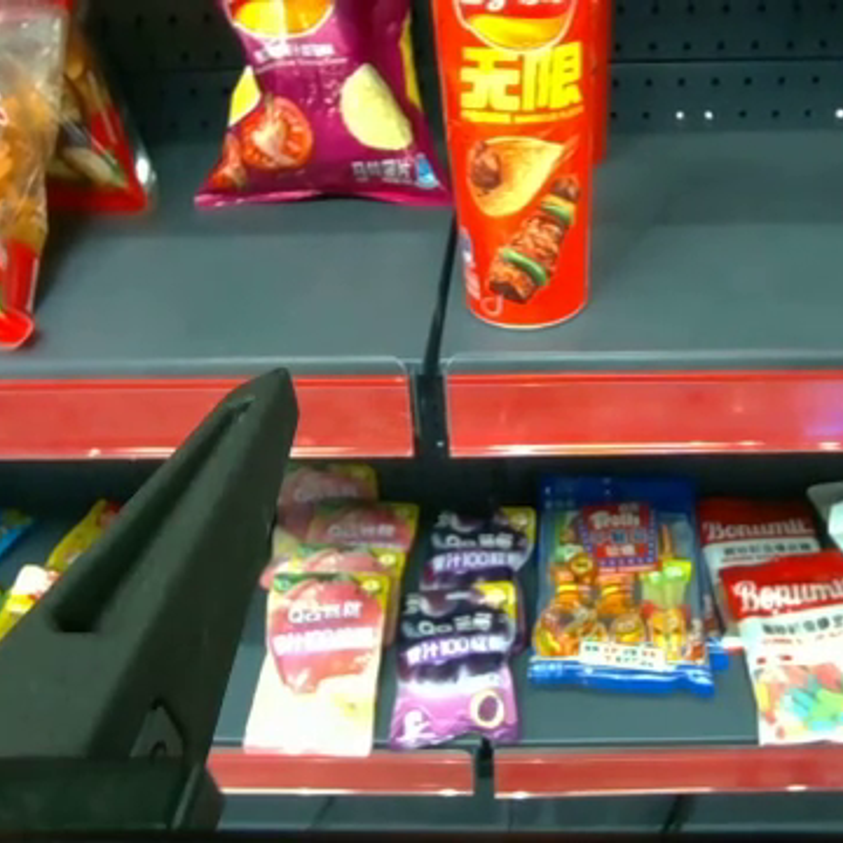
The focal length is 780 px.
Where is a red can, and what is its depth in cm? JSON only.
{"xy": [523, 153], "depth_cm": 33.6}
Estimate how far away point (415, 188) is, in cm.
49.9
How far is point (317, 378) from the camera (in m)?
0.365
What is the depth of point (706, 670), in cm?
66.8
